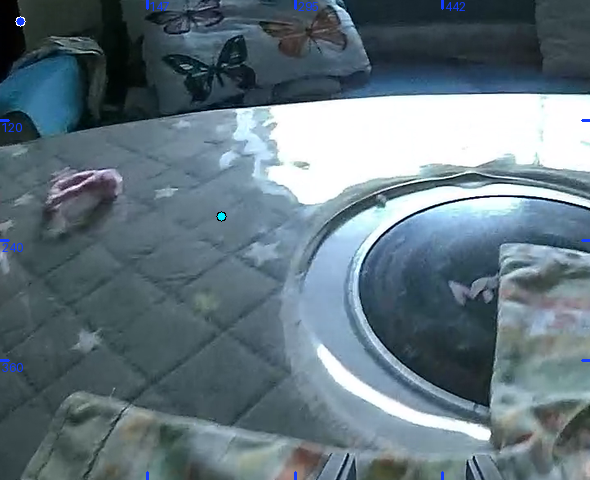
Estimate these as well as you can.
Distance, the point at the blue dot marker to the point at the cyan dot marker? 1.919 m
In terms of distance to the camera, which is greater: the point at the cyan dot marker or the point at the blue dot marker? the point at the blue dot marker
